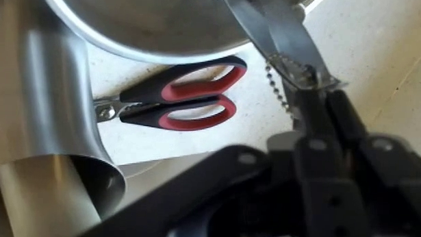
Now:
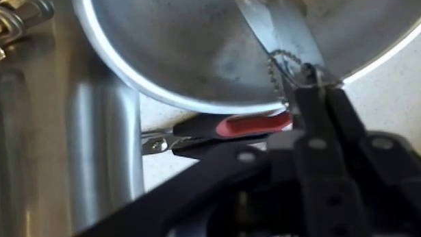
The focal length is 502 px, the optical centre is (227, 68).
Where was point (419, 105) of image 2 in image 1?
[349, 68]
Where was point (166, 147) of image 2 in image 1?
[114, 114]
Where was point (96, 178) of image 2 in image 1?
[51, 113]
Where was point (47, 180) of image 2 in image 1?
[5, 116]
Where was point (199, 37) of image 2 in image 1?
out of view
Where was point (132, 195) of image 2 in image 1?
[86, 128]
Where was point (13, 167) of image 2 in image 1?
out of view
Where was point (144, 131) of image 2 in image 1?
[92, 99]
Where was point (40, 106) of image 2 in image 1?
out of view
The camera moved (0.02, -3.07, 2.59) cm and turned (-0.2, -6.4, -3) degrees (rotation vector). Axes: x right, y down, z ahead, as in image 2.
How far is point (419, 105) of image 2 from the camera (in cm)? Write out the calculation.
Match in image 1: (349, 68)
Lens distortion: small
Corrected for the turn = (349, 68) rotated by (0.2, 6.4, 3) degrees = (410, 74)
Shift in y = 74 - 105 = -31 px
Pixels from centre = 74 - 68 = 6 px
Depth = (focal length × move down - pixels from centre × move ahead) / shift = (502 × (-3.07) - 6 × 2.59) / (-31) = (-1541.14 - 15.54) / (-31) = -1556.68 / (-31) = 50.2 cm
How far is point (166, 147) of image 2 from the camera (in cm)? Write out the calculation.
Match in image 1: (114, 114)
Lens distortion: small
Corrected for the turn = (114, 114) rotated by (0.2, 6.4, 3) degrees = (170, 107)
Shift in y = 107 - 147 = -40 px
Pixels from centre = 107 - 68 = 39 px
Depth = (focal length × move down - pixels from centre × move ahead) / shift = (502 × (-3.07) - 39 × 2.59) / (-40) = (-1541.14 - 101.01) / (-40) = -1642.15 / (-40) = 41.1 cm
